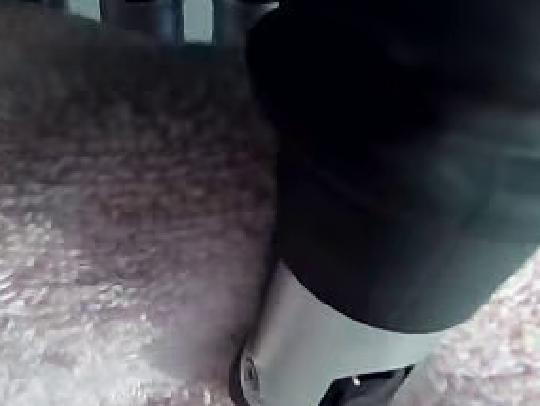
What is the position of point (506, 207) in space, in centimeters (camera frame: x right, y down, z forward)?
(2.5, 0.0, 6.1)

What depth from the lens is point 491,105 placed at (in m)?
0.05

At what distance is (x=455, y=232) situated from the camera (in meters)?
0.06

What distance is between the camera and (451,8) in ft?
0.16

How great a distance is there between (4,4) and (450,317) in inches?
3.60

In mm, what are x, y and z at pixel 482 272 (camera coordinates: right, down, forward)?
(26, 8, 70)

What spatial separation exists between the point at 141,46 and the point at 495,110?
0.217 feet

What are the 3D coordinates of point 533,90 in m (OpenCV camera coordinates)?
(0.024, -0.010, 0.052)

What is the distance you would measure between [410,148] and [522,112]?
11 millimetres

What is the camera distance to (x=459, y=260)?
0.222 feet

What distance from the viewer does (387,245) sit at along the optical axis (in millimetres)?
67

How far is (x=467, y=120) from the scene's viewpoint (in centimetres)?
5.5

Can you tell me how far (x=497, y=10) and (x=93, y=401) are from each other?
0.317ft

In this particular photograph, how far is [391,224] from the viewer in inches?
2.55

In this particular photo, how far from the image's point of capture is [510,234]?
2.52 inches

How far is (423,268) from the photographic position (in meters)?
0.07

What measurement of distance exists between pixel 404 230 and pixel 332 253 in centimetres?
1.1
